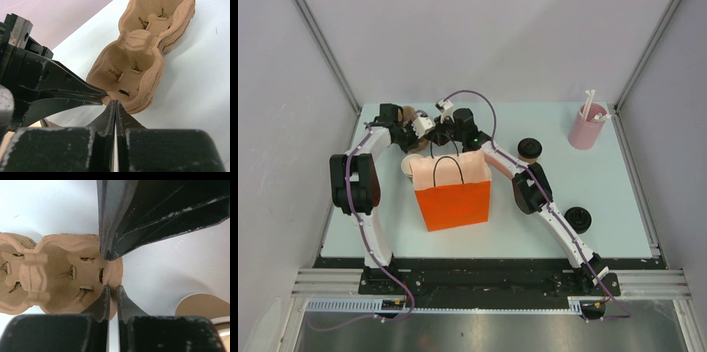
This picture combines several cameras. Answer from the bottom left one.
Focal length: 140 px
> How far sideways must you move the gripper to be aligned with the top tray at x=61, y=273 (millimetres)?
left by 73mm
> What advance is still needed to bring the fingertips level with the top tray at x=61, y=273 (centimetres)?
approximately 2.9cm
